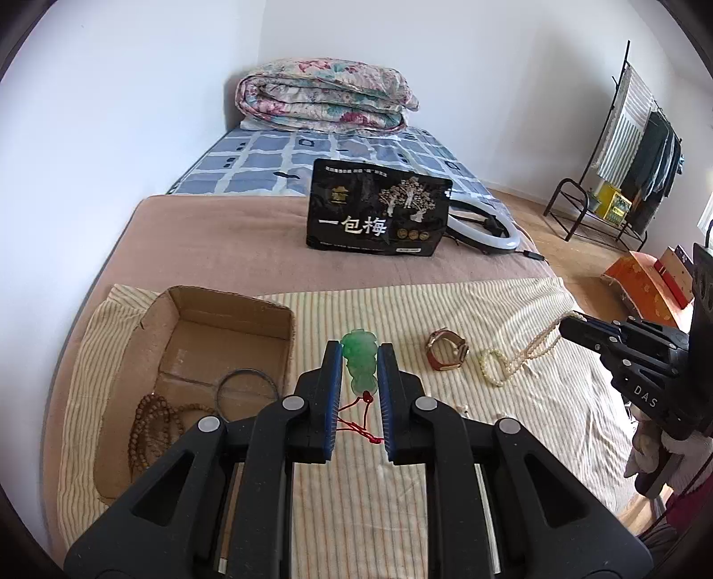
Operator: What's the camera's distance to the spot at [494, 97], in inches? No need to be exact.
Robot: I'd say 51 in.
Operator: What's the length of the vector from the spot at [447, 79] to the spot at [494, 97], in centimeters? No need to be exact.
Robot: About 35 cm apart.
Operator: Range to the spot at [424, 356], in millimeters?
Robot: It's about 345 mm away.
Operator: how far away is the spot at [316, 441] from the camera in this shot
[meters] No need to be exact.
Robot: It's 0.06 m away.
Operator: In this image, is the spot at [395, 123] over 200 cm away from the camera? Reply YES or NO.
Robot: NO
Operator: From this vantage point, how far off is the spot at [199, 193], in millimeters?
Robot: That's 558 mm.
